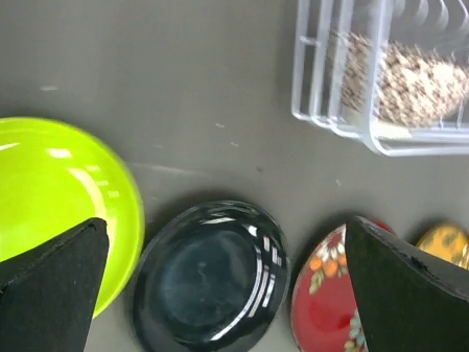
State the distance between the gripper fingertips and the red floral plate at <326, 325>. Estimated at 324 mm.
Report the depth value at the black plate at <210, 282>. Close to 340 mm.
How much do the fingers need to go left or right to get in line with the black plate at <210, 282>? It comes to 11 mm to the left.
